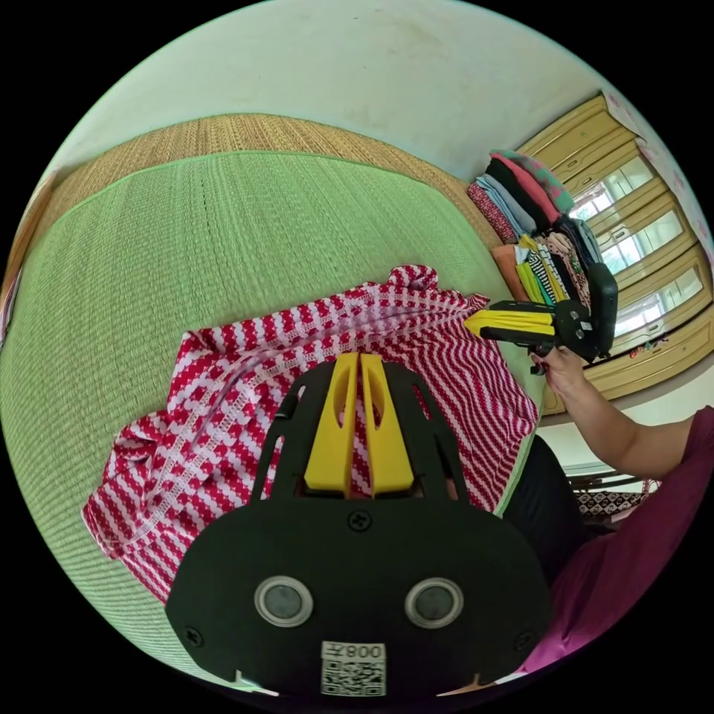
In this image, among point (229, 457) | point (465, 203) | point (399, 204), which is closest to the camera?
point (229, 457)

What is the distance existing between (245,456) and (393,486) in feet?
0.54

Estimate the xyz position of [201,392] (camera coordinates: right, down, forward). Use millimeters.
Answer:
(-133, 24, 147)

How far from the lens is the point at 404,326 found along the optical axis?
29.7 cm

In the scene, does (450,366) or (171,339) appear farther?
(450,366)

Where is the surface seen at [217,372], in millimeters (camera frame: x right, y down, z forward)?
(-124, 8, 161)

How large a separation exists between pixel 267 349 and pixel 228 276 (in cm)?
11.2

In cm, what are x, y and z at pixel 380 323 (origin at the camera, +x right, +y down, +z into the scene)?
(2.9, -5.3, 28.0)

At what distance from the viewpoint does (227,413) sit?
0.497 feet

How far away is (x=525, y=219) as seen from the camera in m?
0.80

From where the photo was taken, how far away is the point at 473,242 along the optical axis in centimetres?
64.3

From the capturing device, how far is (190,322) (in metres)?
0.18

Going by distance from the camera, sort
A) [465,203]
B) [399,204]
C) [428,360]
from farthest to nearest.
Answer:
[465,203], [399,204], [428,360]

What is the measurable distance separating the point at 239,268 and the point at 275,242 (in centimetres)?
7.0

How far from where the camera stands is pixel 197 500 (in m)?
0.13

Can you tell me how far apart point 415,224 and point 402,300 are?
32.7 centimetres

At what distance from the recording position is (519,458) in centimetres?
37.0

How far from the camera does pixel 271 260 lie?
9.70 inches

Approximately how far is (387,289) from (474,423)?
0.826 ft

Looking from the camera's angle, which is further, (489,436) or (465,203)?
(465,203)

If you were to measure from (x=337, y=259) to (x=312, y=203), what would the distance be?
0.14m

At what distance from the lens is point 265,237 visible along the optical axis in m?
0.25

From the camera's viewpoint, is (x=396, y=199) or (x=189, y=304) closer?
(x=189, y=304)
